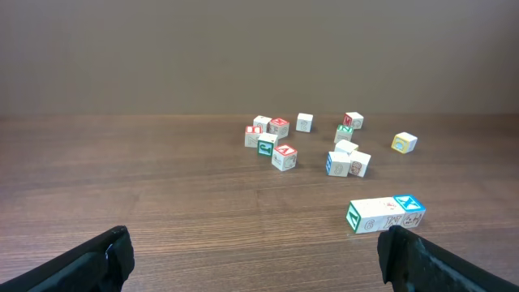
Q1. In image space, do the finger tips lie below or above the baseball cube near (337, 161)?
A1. The finger tips appear below the baseball cube near (337, 161) in the picture.

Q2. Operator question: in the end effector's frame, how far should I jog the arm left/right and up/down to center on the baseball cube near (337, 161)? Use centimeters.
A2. It's 12.2 cm to the right and 13.1 cm down in the gripper's frame.

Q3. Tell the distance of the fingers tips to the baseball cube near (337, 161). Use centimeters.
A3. I'd put it at 34.1 cm.

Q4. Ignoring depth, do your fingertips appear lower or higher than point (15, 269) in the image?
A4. The fingertips are higher in the image.

